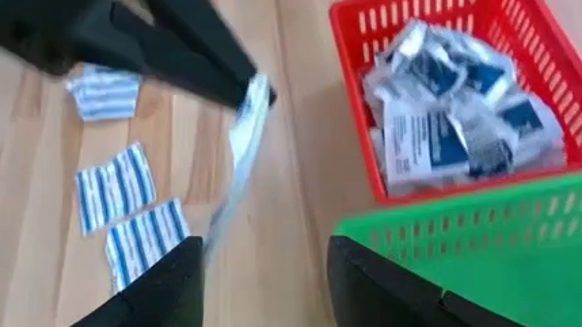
| end effector lateral offset to the blue-striped packet seen at (x=114, y=185) | 0.106 meters left |
| the blue-striped packet seen at (x=114, y=185) forward offset from the fingertips along the gripper's pointing direction | 0.232 meters |
